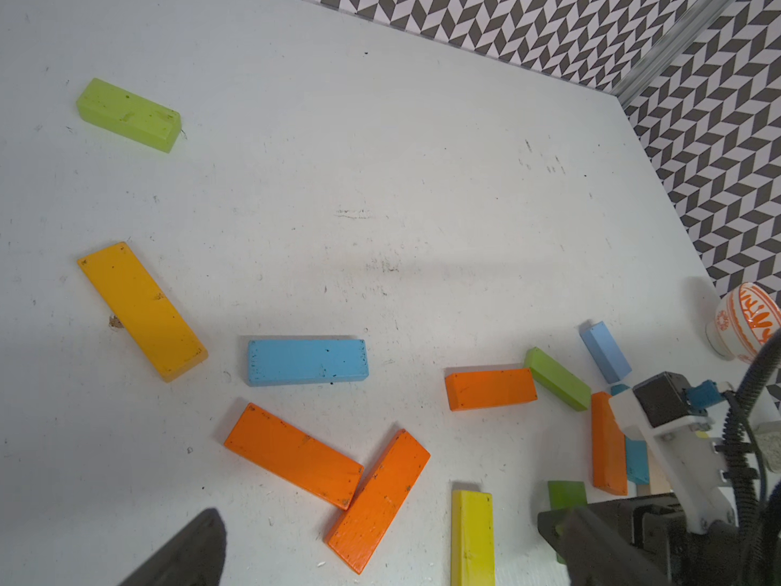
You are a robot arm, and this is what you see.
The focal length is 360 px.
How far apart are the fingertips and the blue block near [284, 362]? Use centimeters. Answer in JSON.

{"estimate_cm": 18}

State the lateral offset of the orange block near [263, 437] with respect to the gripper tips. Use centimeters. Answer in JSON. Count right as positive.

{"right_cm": -8}

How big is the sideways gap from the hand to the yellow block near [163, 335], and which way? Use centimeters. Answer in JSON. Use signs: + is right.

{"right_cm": -14}

